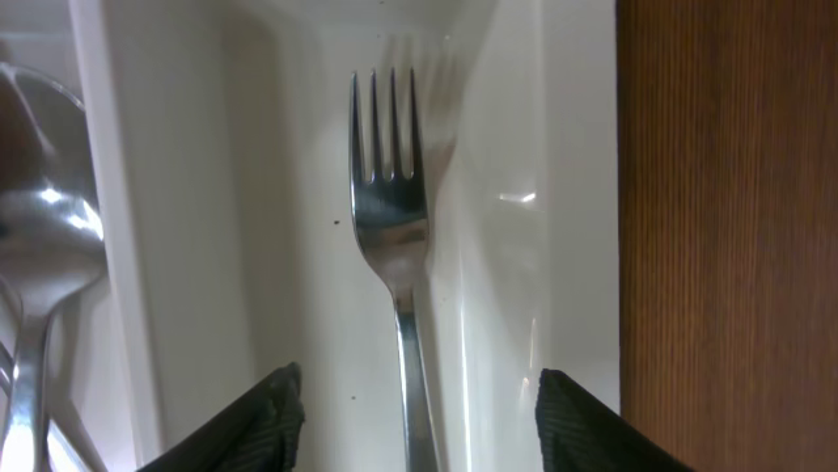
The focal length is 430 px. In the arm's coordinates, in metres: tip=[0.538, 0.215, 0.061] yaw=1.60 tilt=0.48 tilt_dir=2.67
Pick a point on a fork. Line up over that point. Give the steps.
Fork: at (388, 197)
Where the gripper would land: (375, 329)
Offset right in the image ≈ 0.002 m
Offset up in the image ≈ 0.046 m
Image right, in the arm's axes = (cos(yaw), sin(yaw)) = (cos(1.60), sin(1.60)) = (-0.029, 1.000)
Image up, in the arm's axes = (-sin(yaw), cos(yaw)) = (-1.000, -0.029)
Move = offset right × image right + offset up × image up = 0.002 × (-0.029, 1.000) + 0.046 × (-1.000, -0.029) = (-0.046, 0.001) m
Target = tip + move = (0.538, 0.215) + (-0.046, 0.001) = (0.492, 0.216) m
Distance to move = √((-0.046)² + 0.001²) = 0.046 m
Lined up already (within 0.02 m)? 0.046 ≥ 0.02, so no
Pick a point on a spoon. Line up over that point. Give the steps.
Spoon: at (54, 261)
Where the gripper would land: (375, 329)
Offset right in the image ≈ -0.097 m
Offset up in the image ≈ 0.026 m
Image right, in the arm's axes = (cos(yaw), sin(yaw)) = (cos(1.60), sin(1.60)) = (-0.029, 1.000)
Image up, in the arm's axes = (-sin(yaw), cos(yaw)) = (-1.000, -0.029)
Move = offset right × image right + offset up × image up = -0.097 × (-0.029, 1.000) + 0.026 × (-1.000, -0.029) = (-0.023, -0.098) m
Target = tip + move = (0.538, 0.215) + (-0.023, -0.098) = (0.515, 0.117) m
Distance to move = √((-0.023)² + (-0.098)²) = 0.101 m
Lined up already (within 0.02 m)? 0.101 ≥ 0.02, so no
